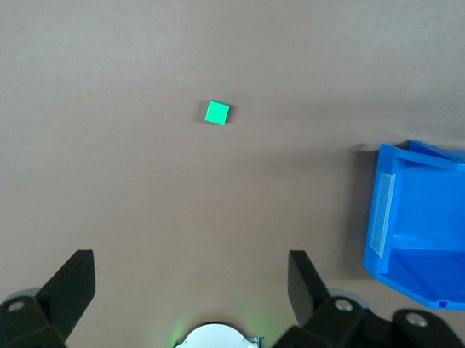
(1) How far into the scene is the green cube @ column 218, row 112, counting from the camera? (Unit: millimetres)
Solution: ~573 mm
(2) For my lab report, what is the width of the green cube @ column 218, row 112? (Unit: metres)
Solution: ~0.035 m
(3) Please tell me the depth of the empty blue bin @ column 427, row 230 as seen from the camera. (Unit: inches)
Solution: ~24.7 in
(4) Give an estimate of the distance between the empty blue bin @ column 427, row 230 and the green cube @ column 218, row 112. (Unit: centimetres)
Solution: ~46.3 cm
